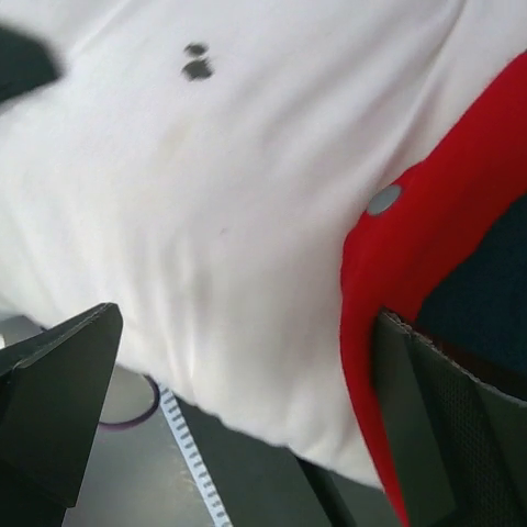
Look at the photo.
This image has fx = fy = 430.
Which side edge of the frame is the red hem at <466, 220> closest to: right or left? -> Right
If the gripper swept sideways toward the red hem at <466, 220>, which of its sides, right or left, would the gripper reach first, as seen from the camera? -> Left
